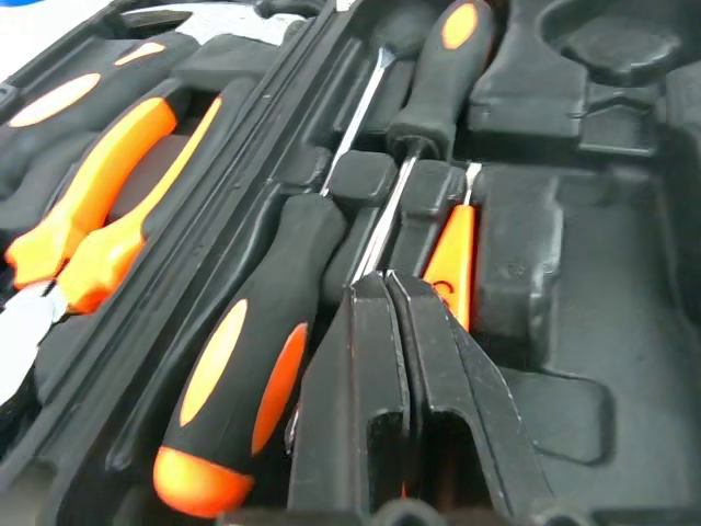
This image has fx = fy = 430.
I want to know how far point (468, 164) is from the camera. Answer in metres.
Approx. 0.125 m.
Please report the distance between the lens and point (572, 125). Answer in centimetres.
Approx. 12.4 cm.
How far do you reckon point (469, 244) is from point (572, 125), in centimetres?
Approx. 5.2 cm.
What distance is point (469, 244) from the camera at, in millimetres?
Approx. 107 mm.
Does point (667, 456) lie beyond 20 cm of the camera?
Nope.
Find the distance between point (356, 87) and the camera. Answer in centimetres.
Approx. 16.0 cm.
